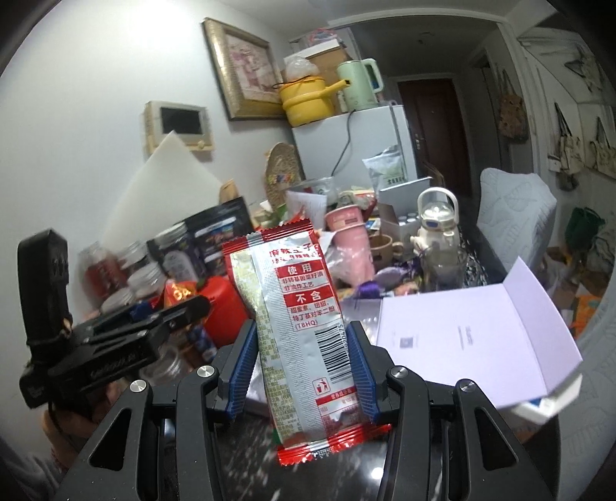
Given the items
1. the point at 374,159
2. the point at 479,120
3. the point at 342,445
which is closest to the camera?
the point at 342,445

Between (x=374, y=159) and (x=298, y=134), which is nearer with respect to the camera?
(x=374, y=159)

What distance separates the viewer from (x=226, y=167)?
722 millimetres

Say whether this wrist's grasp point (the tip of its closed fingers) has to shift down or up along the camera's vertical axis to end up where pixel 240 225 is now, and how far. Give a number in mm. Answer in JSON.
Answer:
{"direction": "up", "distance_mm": 111}

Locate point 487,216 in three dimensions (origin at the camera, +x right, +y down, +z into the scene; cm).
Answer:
(61.4, -15.7, 60.3)

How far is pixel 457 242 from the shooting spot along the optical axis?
0.433 meters

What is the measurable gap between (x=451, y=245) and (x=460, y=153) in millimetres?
3537

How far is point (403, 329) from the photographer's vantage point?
31.2cm

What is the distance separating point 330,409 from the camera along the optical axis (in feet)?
0.316

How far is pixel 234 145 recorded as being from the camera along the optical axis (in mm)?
754

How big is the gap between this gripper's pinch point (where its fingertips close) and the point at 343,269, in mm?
335

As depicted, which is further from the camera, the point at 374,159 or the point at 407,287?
the point at 374,159

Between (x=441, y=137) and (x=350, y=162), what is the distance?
3.032m

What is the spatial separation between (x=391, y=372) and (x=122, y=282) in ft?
1.643

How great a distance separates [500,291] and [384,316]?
205 mm

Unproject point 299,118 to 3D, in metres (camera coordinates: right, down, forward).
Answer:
(-0.015, -0.637, 0.909)

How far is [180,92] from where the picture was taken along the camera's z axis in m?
0.513

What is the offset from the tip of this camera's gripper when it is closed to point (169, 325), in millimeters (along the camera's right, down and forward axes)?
(-95, 7, 16)

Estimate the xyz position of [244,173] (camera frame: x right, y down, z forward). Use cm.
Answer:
(-21.5, -32.7, 80.6)

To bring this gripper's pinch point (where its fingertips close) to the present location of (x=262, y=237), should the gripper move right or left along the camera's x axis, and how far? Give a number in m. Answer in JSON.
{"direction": "left", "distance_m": 0.026}

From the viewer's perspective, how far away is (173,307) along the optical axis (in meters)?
0.153

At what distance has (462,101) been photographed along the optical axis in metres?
2.262

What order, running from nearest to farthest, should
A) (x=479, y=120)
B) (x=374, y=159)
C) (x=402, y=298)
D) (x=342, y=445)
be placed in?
(x=342, y=445) → (x=402, y=298) → (x=374, y=159) → (x=479, y=120)

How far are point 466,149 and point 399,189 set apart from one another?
3424mm

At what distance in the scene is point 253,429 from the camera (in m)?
0.284

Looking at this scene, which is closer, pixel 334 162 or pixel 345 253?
pixel 345 253

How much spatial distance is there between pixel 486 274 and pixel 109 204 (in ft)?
2.820
